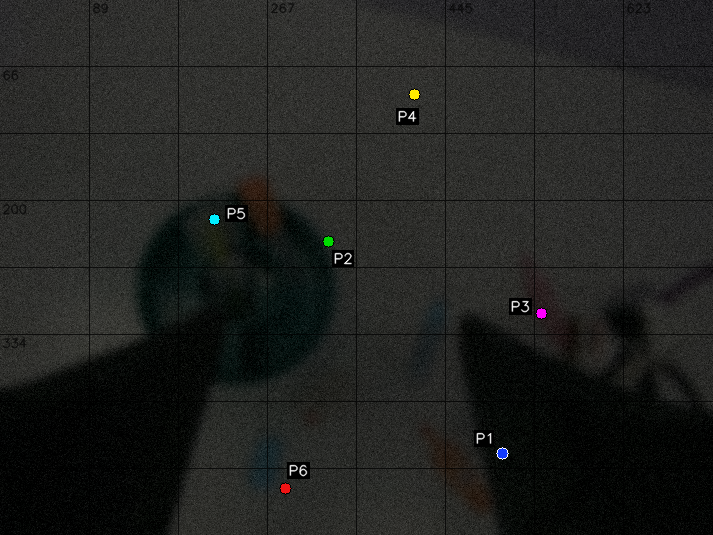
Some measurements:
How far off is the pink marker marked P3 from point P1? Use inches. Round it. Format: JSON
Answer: {"estimate_in": 18}
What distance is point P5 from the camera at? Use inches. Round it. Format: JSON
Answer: {"estimate_in": 11}
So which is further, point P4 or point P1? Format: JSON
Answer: {"estimate": "point P4"}
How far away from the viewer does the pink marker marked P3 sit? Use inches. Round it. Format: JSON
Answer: {"estimate_in": 20}
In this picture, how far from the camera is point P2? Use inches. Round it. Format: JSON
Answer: {"estimate_in": 18}
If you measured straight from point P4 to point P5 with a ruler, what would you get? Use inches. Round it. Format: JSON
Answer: {"estimate_in": 13}
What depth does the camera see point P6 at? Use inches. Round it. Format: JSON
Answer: {"estimate_in": 16}
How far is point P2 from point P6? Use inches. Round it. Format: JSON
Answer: {"estimate_in": 10}
